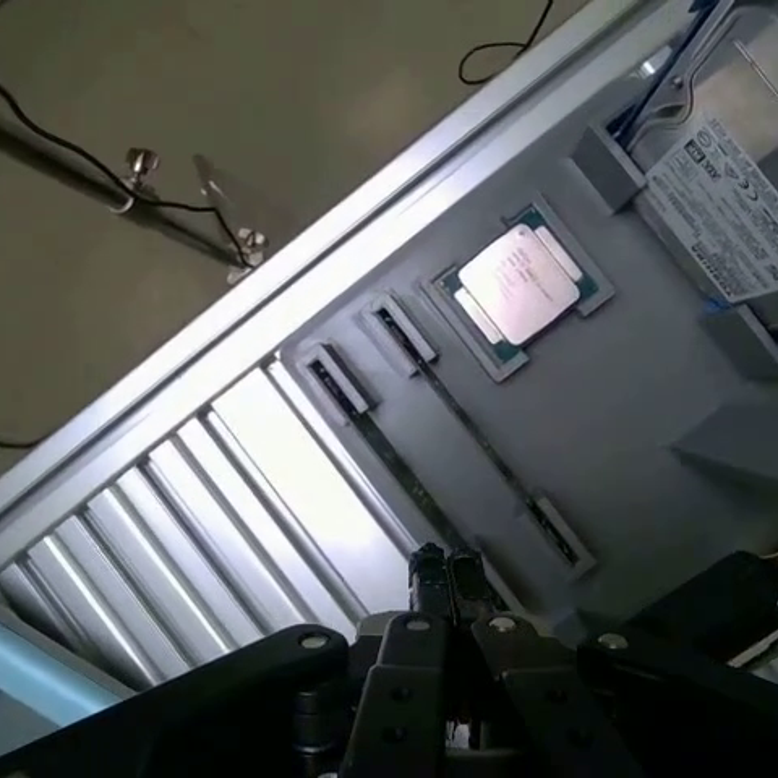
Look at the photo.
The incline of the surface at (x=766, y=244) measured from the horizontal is 90 deg.
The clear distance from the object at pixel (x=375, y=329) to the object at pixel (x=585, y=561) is 3 in.
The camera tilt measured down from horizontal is 82 deg.
